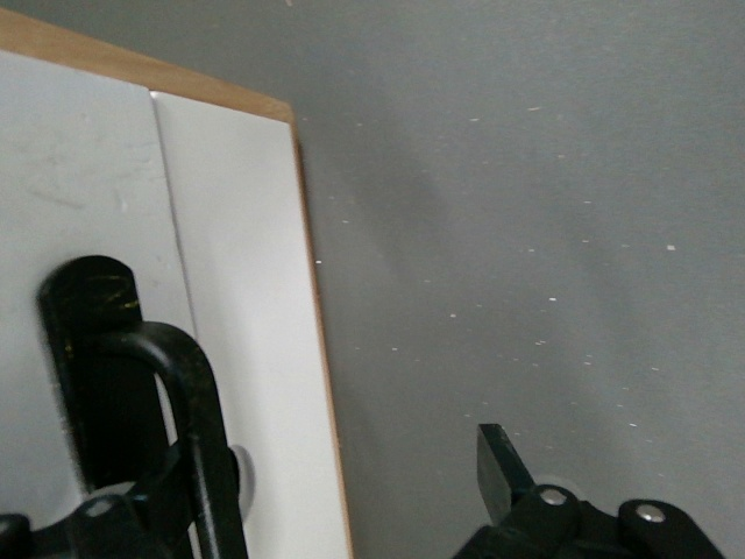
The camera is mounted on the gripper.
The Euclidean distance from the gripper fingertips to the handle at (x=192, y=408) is 0.06 metres.
